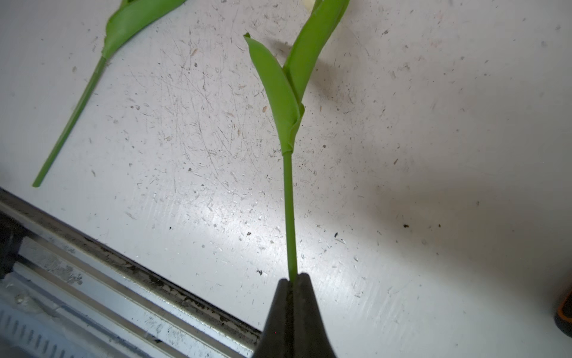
How much distance lies between the spot at pixel x=86, y=220 and the spot at pixel x=73, y=333, point to point in metres? The distance is about 0.115 metres.
How much distance lies between the spot at pixel x=138, y=329 and the spot at pixel x=447, y=153, point to point in metres? The distance is about 0.353 metres.
How much distance lies between the spot at pixel x=430, y=292 and the spot at pixel x=326, y=208, point to point in metres? The distance is about 0.119 metres.
In terms of depth, which comes first from the camera: the spot at pixel x=447, y=153 or the spot at pixel x=138, y=329? The closer one is the spot at pixel x=447, y=153.
Which of the two, the spot at pixel x=73, y=333 or the spot at pixel x=430, y=292, is further from the camera? The more distant is the spot at pixel x=73, y=333.
Which of the spot at pixel x=86, y=220 and the spot at pixel x=335, y=191 is the camera farther from? The spot at pixel x=86, y=220 is the farther one.
I want to know how far the spot at pixel x=326, y=208 is from the camera. In metres, please. It's roughly 0.195 metres from the lens.
